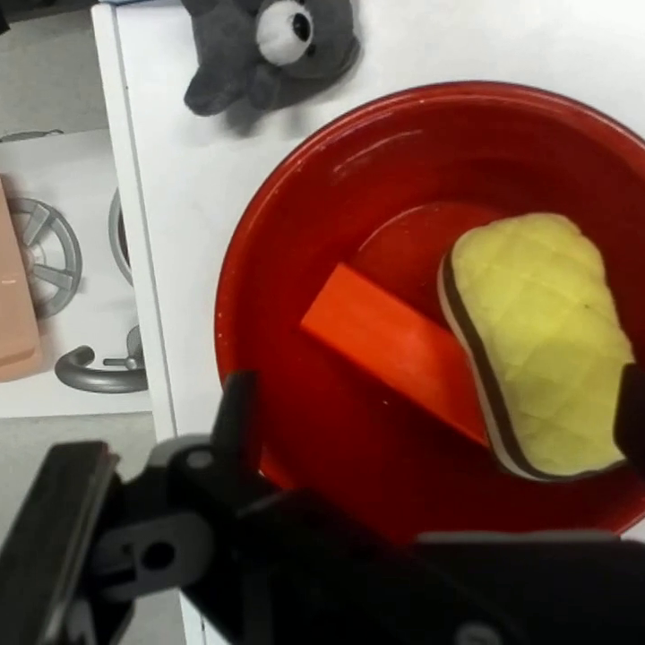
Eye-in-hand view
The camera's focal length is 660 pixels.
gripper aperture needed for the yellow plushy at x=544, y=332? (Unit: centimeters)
roughly 5 cm
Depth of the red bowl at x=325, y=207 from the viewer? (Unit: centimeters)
Looks like 24 cm.
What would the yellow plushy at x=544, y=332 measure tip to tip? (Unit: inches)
I'd say 3 in.
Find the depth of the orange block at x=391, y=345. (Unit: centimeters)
24 cm, roughly.
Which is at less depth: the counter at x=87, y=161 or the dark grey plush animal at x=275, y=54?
The dark grey plush animal sits closer.
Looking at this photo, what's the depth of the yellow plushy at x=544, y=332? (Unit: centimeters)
The camera is 20 cm from the yellow plushy at x=544, y=332.
